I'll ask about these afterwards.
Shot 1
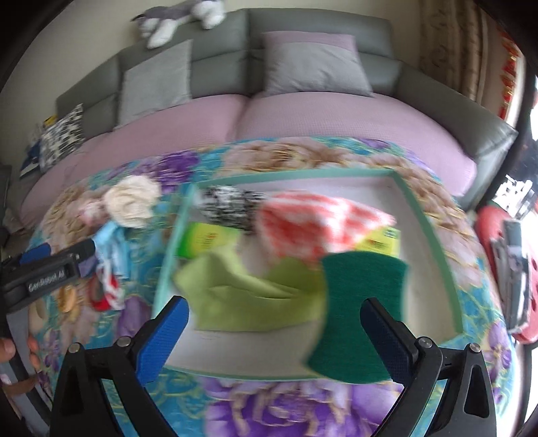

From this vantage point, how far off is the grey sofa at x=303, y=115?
47cm
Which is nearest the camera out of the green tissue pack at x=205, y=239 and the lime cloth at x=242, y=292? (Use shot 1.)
The lime cloth
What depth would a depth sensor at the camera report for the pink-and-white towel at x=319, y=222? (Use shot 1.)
18cm
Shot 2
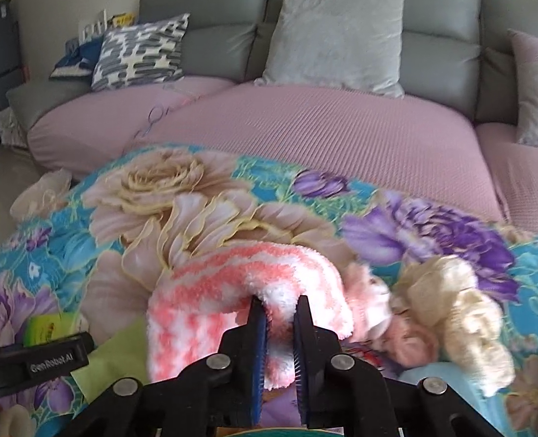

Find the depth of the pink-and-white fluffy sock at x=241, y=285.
12cm
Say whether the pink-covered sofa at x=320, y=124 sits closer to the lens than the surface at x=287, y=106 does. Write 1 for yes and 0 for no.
1
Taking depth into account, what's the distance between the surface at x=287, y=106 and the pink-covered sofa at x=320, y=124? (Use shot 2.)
12cm
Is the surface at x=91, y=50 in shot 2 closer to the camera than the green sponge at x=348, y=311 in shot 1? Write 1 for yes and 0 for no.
0
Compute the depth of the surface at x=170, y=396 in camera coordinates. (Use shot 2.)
7cm
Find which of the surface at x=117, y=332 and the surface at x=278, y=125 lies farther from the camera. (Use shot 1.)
The surface at x=278, y=125
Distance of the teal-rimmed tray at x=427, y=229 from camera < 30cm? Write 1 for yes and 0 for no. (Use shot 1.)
1
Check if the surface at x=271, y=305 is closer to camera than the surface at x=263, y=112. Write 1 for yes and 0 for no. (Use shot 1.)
1
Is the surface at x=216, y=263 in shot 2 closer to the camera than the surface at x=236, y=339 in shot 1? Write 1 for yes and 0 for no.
1
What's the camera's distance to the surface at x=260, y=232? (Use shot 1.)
21cm
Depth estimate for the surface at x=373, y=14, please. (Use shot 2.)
68cm
